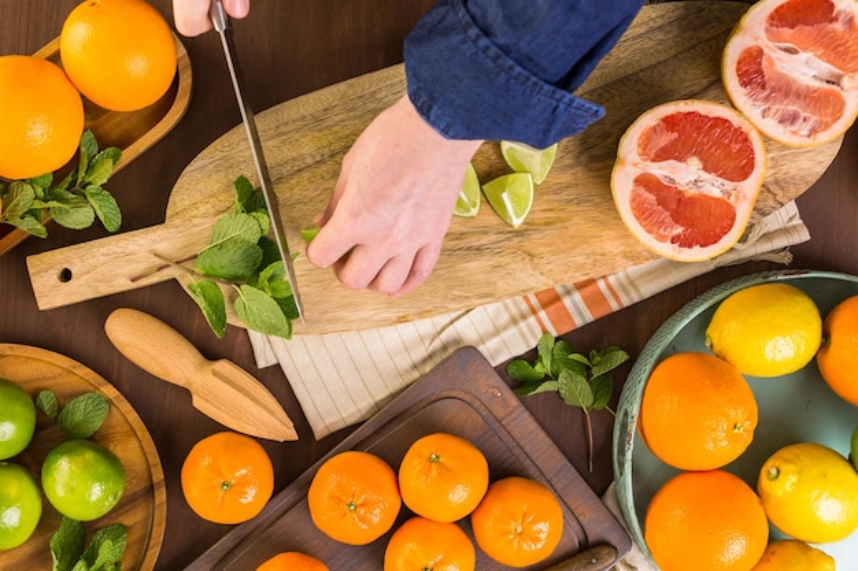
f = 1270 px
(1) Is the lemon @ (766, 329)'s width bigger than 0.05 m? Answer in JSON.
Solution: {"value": true}
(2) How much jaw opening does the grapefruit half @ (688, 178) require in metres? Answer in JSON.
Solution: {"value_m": 0.114}
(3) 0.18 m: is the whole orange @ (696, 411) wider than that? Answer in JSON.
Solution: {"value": false}
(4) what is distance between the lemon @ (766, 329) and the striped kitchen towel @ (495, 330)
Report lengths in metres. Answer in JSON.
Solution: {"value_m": 0.202}
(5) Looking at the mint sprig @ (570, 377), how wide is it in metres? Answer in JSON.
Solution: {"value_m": 0.079}
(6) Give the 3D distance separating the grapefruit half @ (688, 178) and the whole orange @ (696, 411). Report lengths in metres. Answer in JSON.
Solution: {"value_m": 0.169}
